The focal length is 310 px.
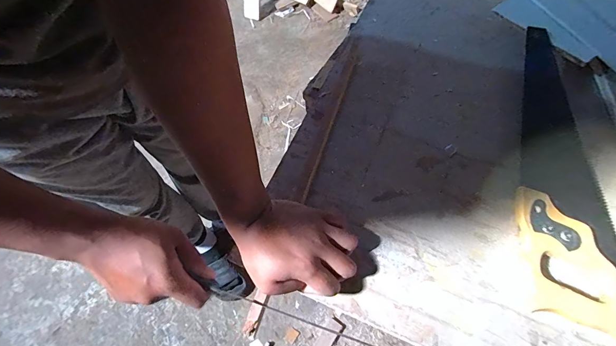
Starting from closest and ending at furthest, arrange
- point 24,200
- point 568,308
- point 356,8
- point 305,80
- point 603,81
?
point 24,200 → point 568,308 → point 603,81 → point 305,80 → point 356,8

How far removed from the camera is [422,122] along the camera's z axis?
451 mm

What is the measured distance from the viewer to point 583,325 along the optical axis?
0.30 m

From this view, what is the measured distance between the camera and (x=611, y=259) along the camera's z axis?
0.32 metres

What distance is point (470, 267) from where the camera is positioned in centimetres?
34.6

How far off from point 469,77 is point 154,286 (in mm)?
489

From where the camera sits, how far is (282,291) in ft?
1.08

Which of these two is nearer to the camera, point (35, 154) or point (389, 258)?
point (389, 258)

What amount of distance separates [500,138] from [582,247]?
0.16 metres

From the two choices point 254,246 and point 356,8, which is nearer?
point 254,246

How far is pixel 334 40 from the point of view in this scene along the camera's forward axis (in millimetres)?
1693

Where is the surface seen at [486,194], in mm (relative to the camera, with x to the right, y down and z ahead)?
(224, 27, 379)

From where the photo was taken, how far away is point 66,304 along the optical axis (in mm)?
1037

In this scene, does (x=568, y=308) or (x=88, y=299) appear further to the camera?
(x=88, y=299)

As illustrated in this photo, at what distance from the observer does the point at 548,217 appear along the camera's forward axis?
1.122 feet

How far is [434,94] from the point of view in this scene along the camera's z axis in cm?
46.9

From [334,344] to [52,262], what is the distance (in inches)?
38.97

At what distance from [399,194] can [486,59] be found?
0.27 meters

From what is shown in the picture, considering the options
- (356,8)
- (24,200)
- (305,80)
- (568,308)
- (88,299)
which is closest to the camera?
(24,200)

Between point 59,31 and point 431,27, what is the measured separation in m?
0.53

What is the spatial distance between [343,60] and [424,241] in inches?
12.28

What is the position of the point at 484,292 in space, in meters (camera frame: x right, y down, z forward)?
(0.196, 0.132, 0.333)

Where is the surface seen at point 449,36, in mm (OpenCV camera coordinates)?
(237, -228, 513)
